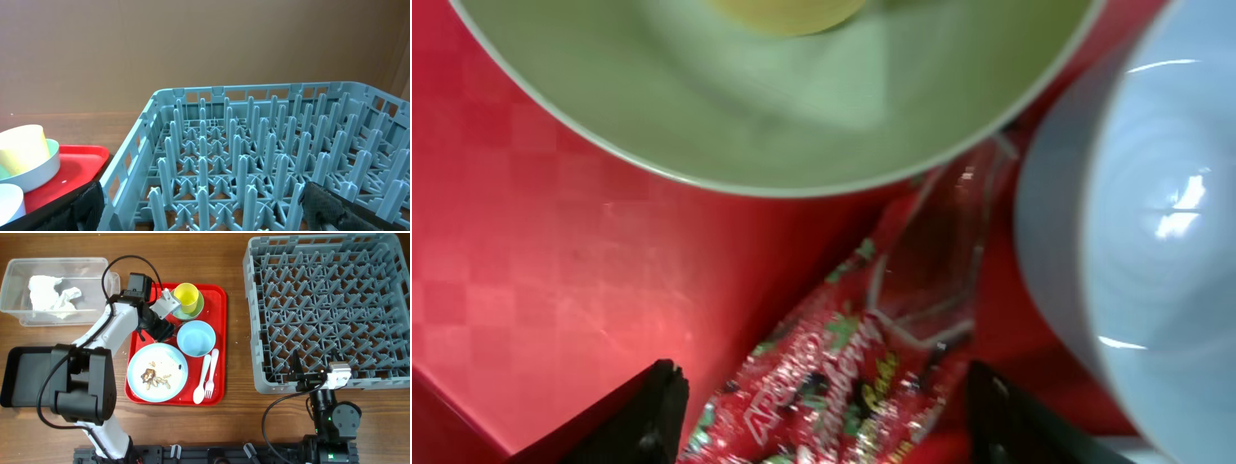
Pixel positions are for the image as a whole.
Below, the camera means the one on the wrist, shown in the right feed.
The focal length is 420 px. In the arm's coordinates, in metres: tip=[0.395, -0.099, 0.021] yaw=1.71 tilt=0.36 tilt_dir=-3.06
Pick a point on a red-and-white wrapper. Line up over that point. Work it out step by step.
Red-and-white wrapper: at (837, 374)
Going straight down, the gripper lands at: (820, 342)
Error right in the picture ~ 0.006 m
Error up in the picture ~ -0.009 m
Picture right, in the arm's axes = (cos(yaw), sin(yaw)) = (cos(1.71), sin(1.71)) = (-0.139, 0.990)
Picture up, in the arm's axes = (-sin(yaw), cos(yaw)) = (-0.990, -0.139)
Move = error right * picture right + error up * picture up = 0.006 * (-0.139, 0.990) + (-0.009) * (-0.990, -0.139) = (0.008, 0.007) m
New position = tip + move = (0.395, -0.099) + (0.008, 0.007) = (0.403, -0.092) m
Distance to move = sqrt(0.008**2 + 0.007**2) = 0.011 m
Lined up to begin with (within 0.02 m)? 0.011 < 0.02, so yes
